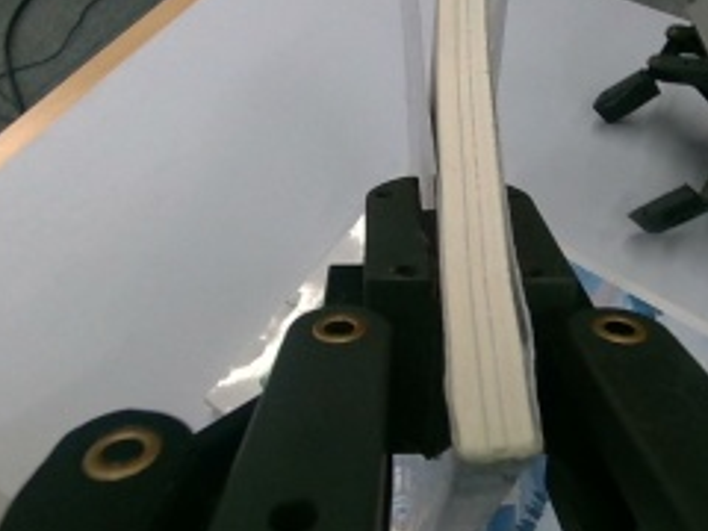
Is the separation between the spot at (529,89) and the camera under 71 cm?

Yes

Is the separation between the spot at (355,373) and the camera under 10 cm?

Yes

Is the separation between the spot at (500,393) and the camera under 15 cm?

Yes

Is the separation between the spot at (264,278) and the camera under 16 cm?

No

